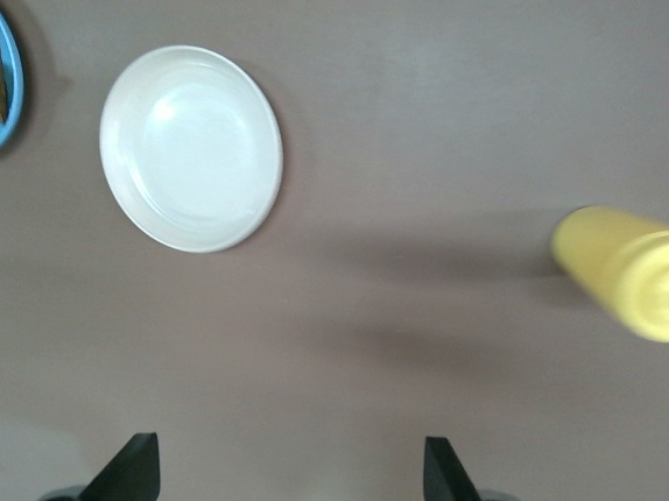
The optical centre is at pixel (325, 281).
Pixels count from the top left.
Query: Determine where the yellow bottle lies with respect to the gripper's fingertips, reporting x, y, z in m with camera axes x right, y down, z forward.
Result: [0.192, -0.071, 0.100]
